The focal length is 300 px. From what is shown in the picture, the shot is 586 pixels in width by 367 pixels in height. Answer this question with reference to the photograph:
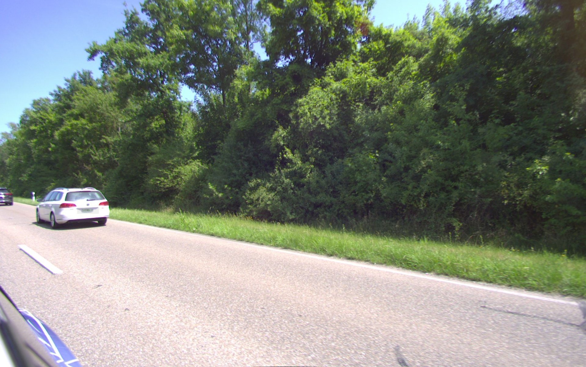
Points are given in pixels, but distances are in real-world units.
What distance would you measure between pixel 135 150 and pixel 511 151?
77.2 ft

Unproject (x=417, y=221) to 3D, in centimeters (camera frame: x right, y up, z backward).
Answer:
(402, -119, -950)

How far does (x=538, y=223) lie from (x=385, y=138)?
5.97 m

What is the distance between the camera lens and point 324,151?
12812 millimetres

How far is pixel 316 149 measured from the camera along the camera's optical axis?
496 inches

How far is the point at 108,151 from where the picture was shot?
31797mm

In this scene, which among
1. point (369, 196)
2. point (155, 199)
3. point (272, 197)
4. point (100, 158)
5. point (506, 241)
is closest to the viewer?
point (506, 241)

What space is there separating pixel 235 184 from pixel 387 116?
7609mm

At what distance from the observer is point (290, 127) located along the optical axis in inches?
528

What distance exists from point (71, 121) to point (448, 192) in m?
40.8

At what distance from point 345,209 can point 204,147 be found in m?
14.0

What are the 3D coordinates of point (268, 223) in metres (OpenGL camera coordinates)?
(-0.77, -1.52, -11.52)

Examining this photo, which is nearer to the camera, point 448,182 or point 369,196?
point 448,182

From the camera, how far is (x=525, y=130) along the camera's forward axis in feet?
31.0

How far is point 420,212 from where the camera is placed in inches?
377

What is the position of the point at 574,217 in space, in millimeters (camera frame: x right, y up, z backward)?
(6792, -806, -7222)

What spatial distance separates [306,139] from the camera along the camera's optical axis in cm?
1342

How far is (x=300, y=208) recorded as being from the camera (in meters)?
11.9

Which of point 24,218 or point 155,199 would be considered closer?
point 24,218

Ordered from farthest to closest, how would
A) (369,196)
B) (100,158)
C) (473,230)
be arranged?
(100,158), (369,196), (473,230)

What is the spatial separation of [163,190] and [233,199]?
19.8 ft

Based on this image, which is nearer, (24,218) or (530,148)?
(530,148)

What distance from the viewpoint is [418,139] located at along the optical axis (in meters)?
10.0
